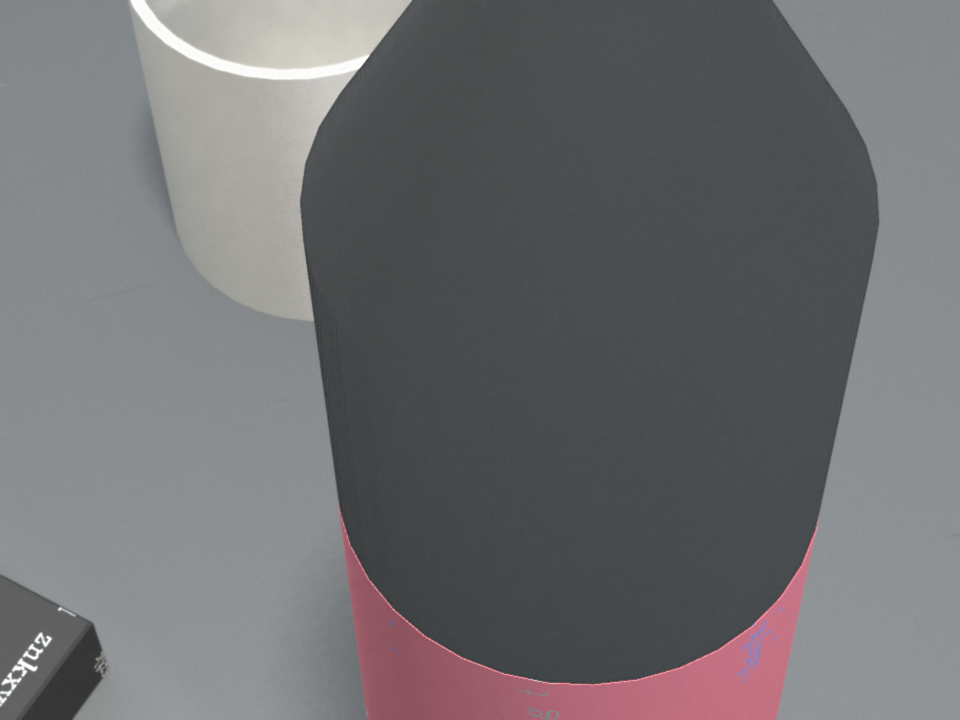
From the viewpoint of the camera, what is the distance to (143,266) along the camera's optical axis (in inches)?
24.33

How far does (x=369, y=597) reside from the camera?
38.6 cm

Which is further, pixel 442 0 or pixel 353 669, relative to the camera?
pixel 353 669

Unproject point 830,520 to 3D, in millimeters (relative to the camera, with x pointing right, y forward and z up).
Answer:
(92, 565, -42)

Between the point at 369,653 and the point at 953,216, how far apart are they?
0.281 metres

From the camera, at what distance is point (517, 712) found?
1.246 feet

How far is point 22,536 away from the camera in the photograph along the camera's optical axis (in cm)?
56.7

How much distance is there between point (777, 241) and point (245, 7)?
345 mm

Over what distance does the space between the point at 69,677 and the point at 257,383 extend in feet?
0.350

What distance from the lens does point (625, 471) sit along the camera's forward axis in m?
0.313

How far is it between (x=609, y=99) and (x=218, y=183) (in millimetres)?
298

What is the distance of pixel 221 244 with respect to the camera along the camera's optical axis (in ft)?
1.938

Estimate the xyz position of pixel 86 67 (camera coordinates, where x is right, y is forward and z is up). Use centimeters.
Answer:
(-12.1, 66.3, 9.0)

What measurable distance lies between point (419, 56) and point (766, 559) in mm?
110

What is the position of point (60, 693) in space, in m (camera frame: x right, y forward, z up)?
(-0.101, 0.523, -0.081)

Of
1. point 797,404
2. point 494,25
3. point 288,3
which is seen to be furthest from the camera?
point 288,3

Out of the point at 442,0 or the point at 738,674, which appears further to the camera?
the point at 738,674

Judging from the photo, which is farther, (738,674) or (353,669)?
(353,669)

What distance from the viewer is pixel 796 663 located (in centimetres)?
54.2

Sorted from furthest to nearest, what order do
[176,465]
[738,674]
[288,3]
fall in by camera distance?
1. [288,3]
2. [176,465]
3. [738,674]

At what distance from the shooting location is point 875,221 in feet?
1.063

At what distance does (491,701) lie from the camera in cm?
38.0

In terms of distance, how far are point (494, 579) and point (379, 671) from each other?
0.073m
